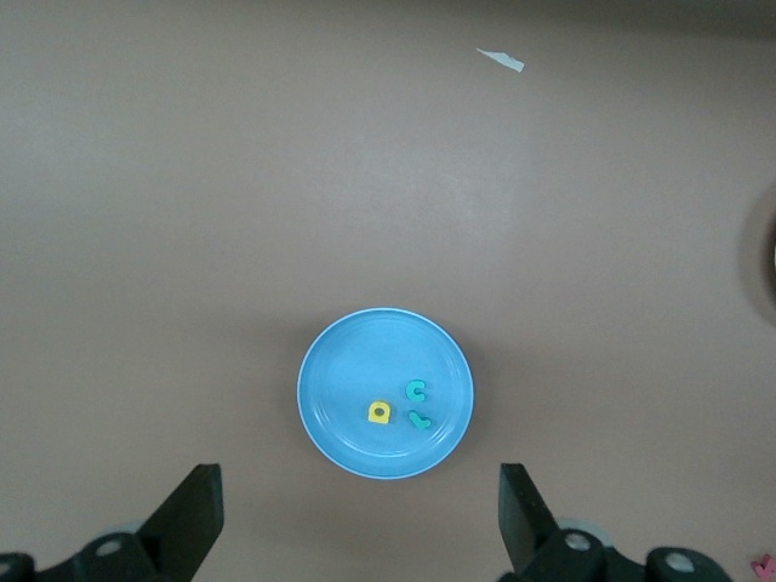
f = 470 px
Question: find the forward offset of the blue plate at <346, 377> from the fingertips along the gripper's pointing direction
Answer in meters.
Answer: 0.380 meters more.

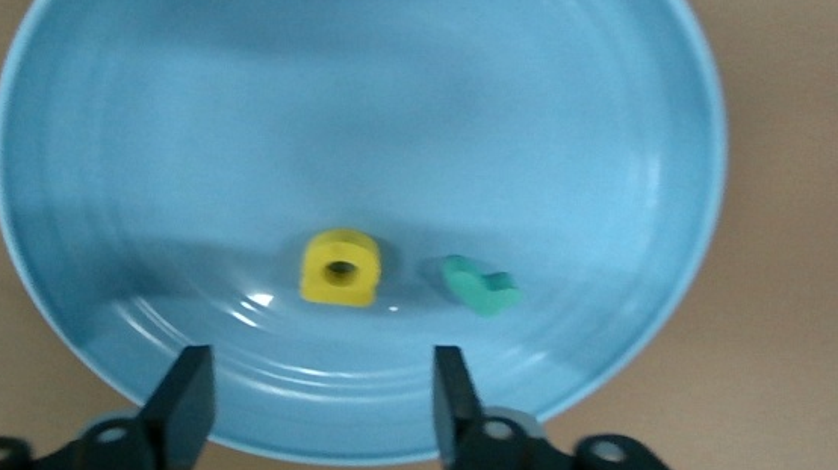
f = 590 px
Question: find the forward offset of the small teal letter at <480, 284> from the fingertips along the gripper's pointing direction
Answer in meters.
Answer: 0.031 meters more.

